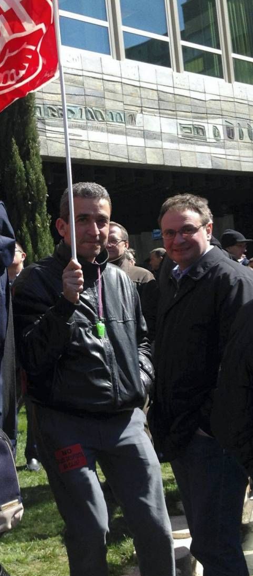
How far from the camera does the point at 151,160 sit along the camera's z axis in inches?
573

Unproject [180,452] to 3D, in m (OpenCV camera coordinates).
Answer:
(0.25, 0.76, 3.46)

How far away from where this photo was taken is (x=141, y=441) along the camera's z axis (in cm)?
337

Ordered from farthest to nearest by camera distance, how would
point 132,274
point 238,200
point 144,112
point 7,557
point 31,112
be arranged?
point 238,200 > point 144,112 > point 31,112 > point 132,274 > point 7,557

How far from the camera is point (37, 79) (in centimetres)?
375

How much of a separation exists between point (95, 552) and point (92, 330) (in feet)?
3.14

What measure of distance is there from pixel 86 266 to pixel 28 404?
74 centimetres

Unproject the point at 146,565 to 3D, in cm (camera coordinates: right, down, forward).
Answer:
(9, 122, 326)

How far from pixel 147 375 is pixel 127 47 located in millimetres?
11729

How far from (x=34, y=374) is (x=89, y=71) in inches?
426

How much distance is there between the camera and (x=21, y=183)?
11.1 meters

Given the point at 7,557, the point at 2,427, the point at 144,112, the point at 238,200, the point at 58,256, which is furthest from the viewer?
the point at 238,200

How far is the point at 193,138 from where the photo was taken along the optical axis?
15.4m

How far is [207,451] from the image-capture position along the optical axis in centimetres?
335

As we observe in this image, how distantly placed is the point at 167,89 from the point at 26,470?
10.0 metres

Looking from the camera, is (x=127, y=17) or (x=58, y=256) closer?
(x=58, y=256)

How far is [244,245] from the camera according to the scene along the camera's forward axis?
32.4 feet

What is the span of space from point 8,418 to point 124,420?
2.20 feet

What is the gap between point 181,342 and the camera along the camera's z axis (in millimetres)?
3500

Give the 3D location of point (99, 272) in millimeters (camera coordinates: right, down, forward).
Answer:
(-128, -75, 3545)

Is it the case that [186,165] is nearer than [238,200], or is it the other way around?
[186,165]

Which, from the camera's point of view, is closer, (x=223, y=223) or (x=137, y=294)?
(x=137, y=294)

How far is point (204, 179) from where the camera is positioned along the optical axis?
17.3 metres
